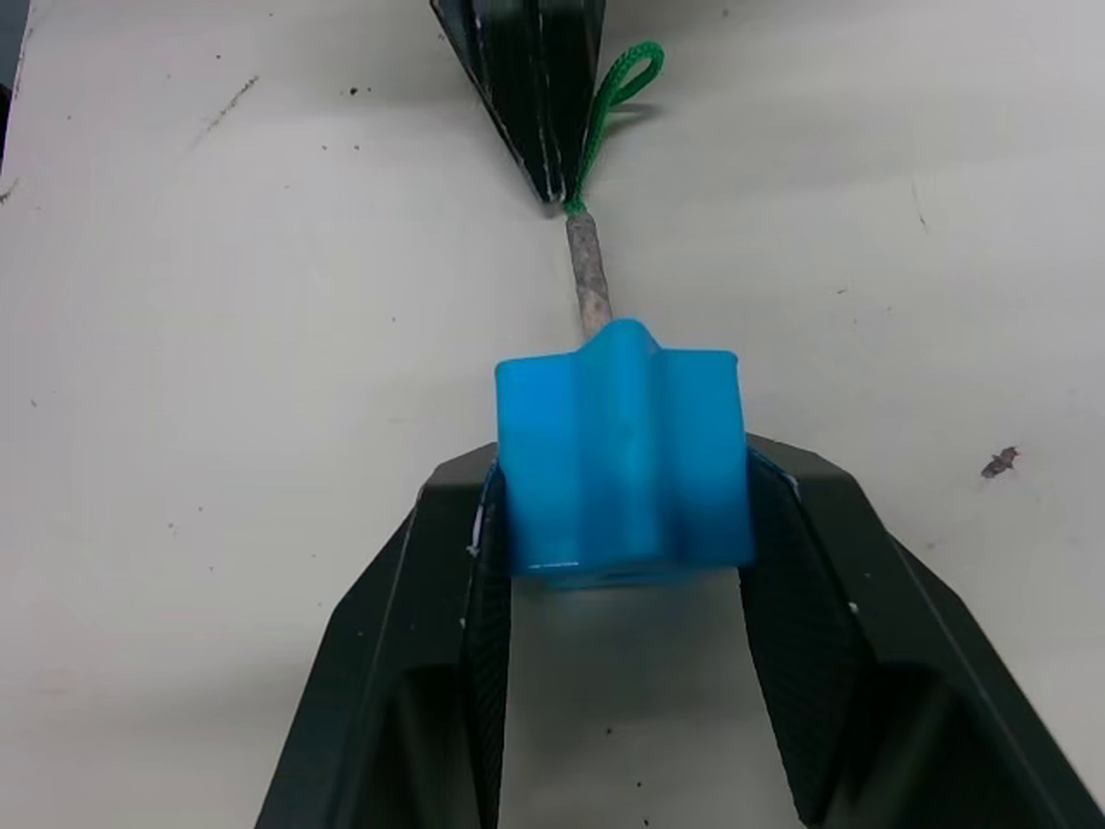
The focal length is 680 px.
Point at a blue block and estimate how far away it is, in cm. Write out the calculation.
Pixel: (624, 453)
Opposite edges: (499, 460), (745, 441)
Size in pixels = sqrt((745 - 499)^2 + (460 - 441)^2) = 247 px
Actual size ≈ 3.0 cm
Depth = focal length * actual size / size in pixels = 680 * 3.0 / 247 = 8.3 cm
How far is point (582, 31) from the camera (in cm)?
10.7
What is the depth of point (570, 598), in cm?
9.5
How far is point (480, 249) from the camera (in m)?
0.116
